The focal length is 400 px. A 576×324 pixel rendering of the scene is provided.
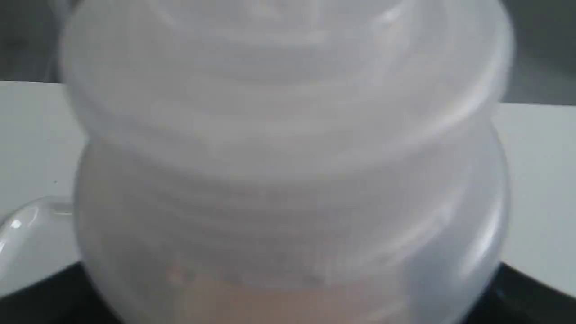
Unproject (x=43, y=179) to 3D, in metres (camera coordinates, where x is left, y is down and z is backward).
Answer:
(0.218, 0.024, -0.361)

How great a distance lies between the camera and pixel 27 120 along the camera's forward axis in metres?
0.42

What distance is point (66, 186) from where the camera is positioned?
355mm

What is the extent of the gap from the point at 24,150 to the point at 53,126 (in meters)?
0.04

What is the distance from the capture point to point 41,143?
393mm

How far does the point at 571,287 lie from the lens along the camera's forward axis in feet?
0.92

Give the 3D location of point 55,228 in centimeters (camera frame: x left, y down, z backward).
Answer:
(18.7, 6.1, -32.4)

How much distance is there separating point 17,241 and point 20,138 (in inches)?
5.07

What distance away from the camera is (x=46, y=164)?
0.37 metres

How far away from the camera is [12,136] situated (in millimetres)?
401

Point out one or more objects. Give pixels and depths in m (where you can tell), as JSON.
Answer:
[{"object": "tray", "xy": [26, 225], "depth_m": 0.325}, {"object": "squeeze bottle", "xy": [288, 157]}]

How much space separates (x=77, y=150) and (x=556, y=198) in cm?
42.7

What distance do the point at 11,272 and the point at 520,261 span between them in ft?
1.23

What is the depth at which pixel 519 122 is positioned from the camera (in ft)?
1.30

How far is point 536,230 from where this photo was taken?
0.31 metres
